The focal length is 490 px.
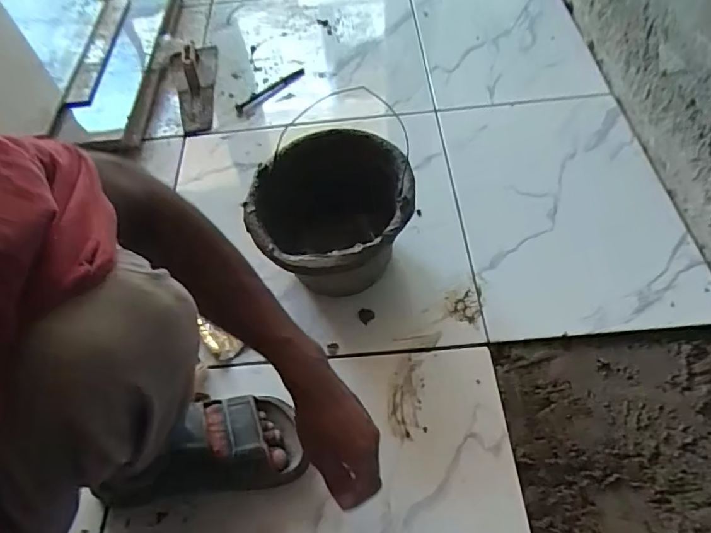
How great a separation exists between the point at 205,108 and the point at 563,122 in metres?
0.712

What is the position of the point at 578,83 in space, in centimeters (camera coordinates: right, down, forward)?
(45.4, -37.3, 100.5)

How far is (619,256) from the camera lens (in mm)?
771

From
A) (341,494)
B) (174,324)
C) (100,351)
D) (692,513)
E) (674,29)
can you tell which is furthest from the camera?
(674,29)

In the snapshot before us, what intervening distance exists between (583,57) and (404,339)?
0.763 metres

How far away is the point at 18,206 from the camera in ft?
0.774

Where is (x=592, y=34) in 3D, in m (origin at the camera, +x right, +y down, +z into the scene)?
(0.499, -0.489, 1.040)

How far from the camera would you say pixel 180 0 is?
1243mm

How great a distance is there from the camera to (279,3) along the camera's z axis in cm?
124.5

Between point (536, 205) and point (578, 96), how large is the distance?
0.323 metres

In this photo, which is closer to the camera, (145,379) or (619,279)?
(145,379)

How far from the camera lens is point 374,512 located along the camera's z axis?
58.0 cm

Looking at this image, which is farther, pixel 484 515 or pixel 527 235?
pixel 527 235

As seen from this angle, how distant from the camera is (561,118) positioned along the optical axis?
95.8 centimetres

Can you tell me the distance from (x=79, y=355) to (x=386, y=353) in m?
0.500

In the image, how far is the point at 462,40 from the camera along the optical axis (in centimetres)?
106.3

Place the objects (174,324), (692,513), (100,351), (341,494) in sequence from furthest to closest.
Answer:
1. (692,513)
2. (341,494)
3. (174,324)
4. (100,351)

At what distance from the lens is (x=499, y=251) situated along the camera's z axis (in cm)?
77.9

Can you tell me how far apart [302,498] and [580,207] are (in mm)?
628

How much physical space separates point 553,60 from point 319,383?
920 millimetres

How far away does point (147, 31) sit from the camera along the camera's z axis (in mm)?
1136

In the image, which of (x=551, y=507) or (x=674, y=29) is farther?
(x=674, y=29)

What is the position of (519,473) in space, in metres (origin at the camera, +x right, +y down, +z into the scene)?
(0.202, 0.254, 0.607)
